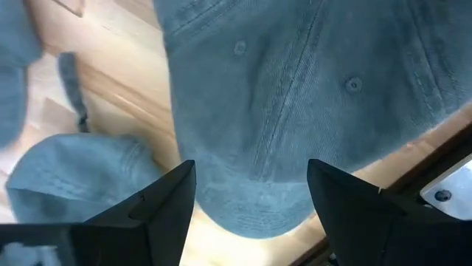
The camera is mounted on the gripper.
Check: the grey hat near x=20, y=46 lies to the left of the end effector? Yep
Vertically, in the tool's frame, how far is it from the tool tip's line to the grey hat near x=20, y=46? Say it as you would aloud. Up: two inches
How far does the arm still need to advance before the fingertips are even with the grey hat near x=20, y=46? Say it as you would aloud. Four inches
